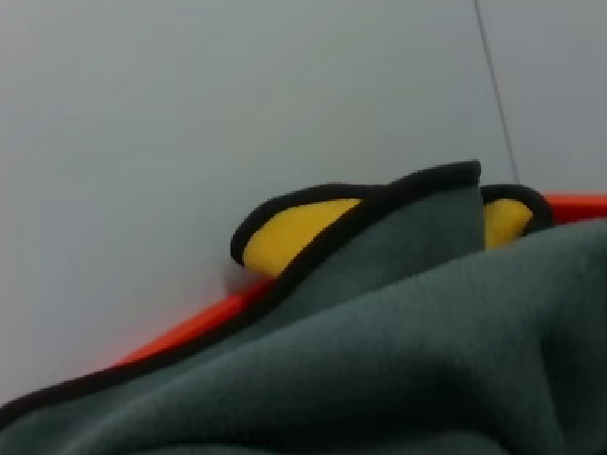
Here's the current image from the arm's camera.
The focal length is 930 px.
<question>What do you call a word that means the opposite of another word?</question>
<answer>An antonym.</answer>
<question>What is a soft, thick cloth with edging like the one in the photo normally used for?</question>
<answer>It is normally used for wiping, drying or cleaning things.</answer>
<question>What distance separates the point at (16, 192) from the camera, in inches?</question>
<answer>Roughly 12 inches</answer>
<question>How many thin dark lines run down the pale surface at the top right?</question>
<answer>One.</answer>
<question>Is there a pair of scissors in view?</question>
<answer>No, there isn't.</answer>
